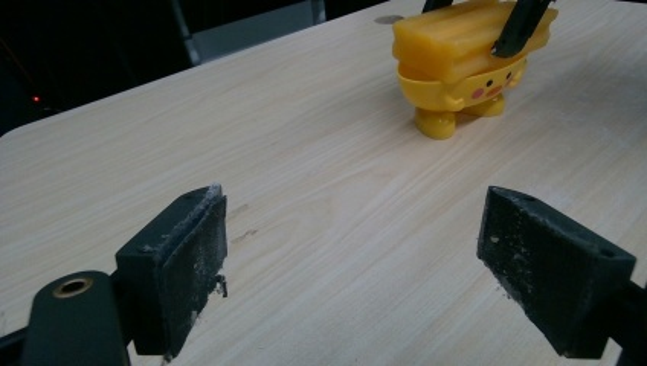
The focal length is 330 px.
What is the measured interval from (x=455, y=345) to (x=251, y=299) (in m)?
0.115

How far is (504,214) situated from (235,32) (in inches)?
46.51

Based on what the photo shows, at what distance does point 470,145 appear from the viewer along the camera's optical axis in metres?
0.281

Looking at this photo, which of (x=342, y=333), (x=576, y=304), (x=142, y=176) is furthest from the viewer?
(x=142, y=176)

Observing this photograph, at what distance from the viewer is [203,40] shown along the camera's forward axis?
42.89 inches

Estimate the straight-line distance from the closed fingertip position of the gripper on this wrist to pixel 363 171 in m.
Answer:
0.161

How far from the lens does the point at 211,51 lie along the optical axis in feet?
3.646

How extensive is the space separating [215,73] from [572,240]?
45.7 cm

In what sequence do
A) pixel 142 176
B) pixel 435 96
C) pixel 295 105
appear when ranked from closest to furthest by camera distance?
pixel 435 96 < pixel 142 176 < pixel 295 105

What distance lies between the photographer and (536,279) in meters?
0.077

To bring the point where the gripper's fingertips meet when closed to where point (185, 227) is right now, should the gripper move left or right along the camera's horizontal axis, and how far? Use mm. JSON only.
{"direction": "left", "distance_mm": 40}

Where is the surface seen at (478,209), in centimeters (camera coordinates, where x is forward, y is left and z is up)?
(23.0, -10.8, -1.8)

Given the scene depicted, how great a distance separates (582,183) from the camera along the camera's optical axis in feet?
0.777

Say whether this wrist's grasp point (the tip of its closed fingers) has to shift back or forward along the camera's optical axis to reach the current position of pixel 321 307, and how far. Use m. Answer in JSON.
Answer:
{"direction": "forward", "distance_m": 0.076}

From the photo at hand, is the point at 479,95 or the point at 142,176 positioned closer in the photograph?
the point at 479,95

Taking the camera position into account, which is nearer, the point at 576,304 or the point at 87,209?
the point at 576,304

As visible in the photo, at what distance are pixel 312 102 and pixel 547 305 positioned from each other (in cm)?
31.7

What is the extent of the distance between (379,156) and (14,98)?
1.191m

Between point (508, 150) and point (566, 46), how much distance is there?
9.46 inches

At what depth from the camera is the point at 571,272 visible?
0.067m

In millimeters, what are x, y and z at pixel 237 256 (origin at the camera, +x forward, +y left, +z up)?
(221, 58, -49)

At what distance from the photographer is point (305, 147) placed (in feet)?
0.998

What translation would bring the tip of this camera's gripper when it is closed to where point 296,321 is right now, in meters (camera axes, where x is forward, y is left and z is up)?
(0.072, 0.025, -0.070)

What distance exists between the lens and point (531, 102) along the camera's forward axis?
12.53 inches

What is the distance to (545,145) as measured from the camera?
271 millimetres

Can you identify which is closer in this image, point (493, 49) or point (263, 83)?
point (493, 49)

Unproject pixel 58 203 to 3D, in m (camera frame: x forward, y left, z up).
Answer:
(0.281, 0.226, -0.017)
